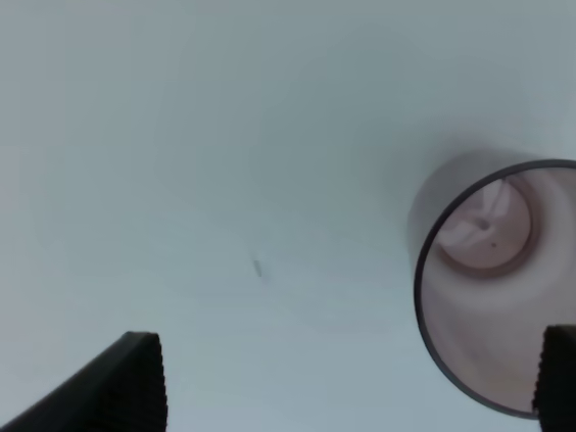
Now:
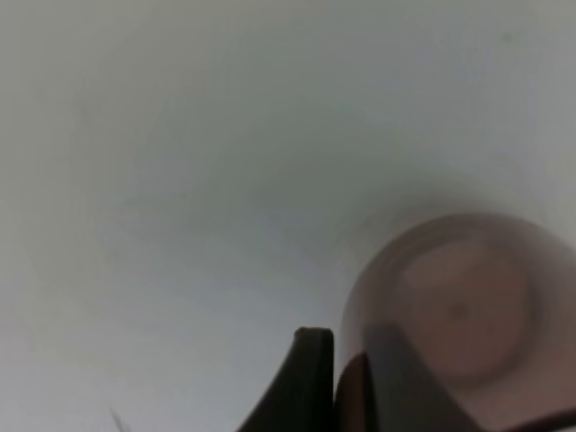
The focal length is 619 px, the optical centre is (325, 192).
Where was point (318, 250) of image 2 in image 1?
[389, 156]
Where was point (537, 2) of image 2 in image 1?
[530, 1]
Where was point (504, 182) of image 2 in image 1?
[509, 113]
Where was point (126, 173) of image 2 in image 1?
[274, 104]
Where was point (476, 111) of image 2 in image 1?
[491, 68]
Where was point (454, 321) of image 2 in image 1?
[476, 204]
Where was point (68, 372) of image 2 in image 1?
[230, 231]
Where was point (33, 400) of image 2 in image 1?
[206, 249]
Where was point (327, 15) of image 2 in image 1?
[400, 8]
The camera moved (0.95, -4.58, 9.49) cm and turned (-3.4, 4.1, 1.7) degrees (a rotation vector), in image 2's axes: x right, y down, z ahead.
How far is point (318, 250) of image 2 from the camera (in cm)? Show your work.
Same point in image 1: (389, 156)
Lens distortion: small
Without the rotation = (389, 156) rotated by (3.4, -4.1, -1.7) degrees = (343, 118)
Disparity in y = 118 - 250 = -132 px
Pixels from centre = 118 - 192 = -74 px
Depth = (focal length * move down - pixels from centre * move ahead) / disparity = (619 * (-4.58) - (-74) * 9.49) / (-132) = (-2835.02 - (-702.26)) / (-132) = -2132.76 / (-132) = 16.2 cm
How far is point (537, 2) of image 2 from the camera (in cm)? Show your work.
Same point in image 1: (530, 1)
Lens distortion: small
Without the rotation = (530, 1) rotated by (3.4, -4.1, -1.7) degrees = (479, -41)
Disparity in x = 479 - 537 = -58 px
Pixels from centre = 479 - 325 = 154 px
Depth = (focal length * move right - pixels from centre * move ahead) / disparity = (619 * 0.95 - 154 * 9.49) / (-58) = (588.05 - 1461.46) / (-58) = -873.41 / (-58) = 15.1 cm
